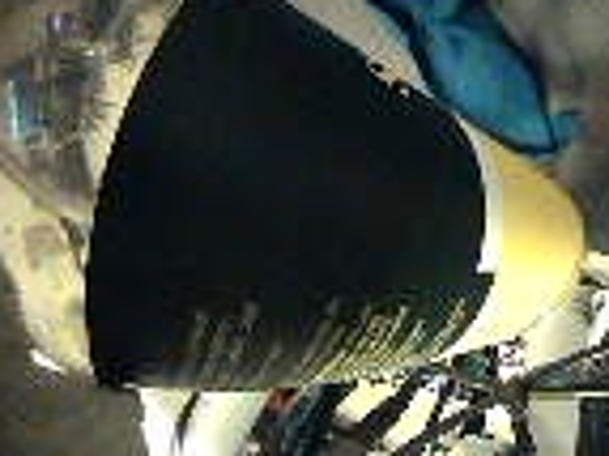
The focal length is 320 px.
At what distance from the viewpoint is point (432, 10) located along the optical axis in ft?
0.797

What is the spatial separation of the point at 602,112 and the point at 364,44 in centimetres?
28.4

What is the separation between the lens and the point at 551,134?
0.760ft

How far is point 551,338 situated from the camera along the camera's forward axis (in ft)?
1.207

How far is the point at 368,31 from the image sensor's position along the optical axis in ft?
1.080

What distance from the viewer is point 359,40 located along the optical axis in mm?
342

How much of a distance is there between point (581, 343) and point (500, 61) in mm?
416

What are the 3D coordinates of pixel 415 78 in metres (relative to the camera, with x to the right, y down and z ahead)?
(0.112, -0.163, 0.316)

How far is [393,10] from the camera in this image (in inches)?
10.37

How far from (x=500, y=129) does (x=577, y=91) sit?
9.0 cm

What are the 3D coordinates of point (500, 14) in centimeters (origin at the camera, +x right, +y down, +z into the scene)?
(17.1, -20.5, 22.2)

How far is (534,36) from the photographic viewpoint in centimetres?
20.8

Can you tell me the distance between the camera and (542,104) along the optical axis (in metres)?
0.226

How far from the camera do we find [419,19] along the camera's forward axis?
0.862 ft

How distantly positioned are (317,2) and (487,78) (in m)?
0.245

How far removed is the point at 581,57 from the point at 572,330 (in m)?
0.388

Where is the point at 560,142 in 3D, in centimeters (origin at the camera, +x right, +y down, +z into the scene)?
(23.3, -7.2, 22.6)

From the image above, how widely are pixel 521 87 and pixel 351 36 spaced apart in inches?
8.51
